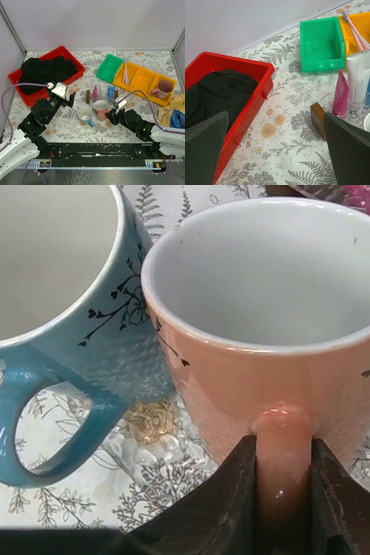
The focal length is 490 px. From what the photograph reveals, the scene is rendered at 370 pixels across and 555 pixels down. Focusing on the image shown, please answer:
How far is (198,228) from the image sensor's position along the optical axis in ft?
0.55

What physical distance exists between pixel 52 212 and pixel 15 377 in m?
0.07

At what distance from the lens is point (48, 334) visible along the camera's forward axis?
0.561 feet

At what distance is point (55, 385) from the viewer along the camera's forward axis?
8.09 inches

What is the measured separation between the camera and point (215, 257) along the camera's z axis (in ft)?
0.57

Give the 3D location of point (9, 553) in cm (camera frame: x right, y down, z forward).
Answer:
(-1.2, 1.3, 3.6)

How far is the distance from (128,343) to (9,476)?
63 mm

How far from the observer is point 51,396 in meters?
0.29

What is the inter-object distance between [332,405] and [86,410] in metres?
0.18

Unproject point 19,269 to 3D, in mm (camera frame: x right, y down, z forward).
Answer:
(-69, -43, 230)

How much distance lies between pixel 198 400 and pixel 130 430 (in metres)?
0.13

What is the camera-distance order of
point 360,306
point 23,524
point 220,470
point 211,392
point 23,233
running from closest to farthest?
point 220,470, point 211,392, point 360,306, point 23,233, point 23,524

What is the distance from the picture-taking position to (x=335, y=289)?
17.2 centimetres

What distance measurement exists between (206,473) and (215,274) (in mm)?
108

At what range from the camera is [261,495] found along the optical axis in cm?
11.7

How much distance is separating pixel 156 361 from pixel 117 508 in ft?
0.26

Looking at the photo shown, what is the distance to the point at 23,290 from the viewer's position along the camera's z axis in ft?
0.77

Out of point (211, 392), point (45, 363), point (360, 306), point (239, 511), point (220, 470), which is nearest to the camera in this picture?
point (239, 511)

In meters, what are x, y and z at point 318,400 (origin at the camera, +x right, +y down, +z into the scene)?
(0.036, 0.008, 0.129)

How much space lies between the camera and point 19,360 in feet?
0.59

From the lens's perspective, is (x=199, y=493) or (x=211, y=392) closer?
(x=199, y=493)

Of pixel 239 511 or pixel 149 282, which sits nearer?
pixel 239 511

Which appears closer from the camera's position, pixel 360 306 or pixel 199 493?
pixel 199 493
